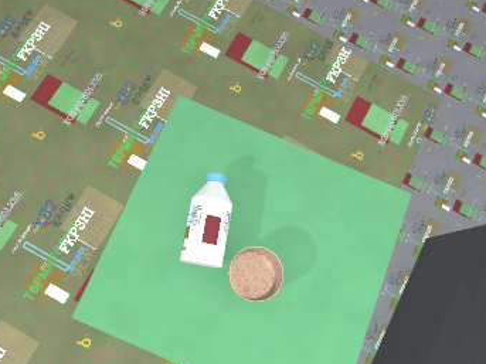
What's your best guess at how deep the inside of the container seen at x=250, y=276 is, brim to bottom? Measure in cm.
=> 4.4
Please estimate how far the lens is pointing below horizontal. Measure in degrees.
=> 75
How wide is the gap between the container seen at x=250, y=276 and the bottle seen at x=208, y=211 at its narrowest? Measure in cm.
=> 1.0
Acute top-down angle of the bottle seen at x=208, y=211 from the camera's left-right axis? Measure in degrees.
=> 81
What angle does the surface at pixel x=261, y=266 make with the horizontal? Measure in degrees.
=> 1
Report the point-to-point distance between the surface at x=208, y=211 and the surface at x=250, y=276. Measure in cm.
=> 12.9
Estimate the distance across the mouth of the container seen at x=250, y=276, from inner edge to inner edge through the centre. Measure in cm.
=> 7.8
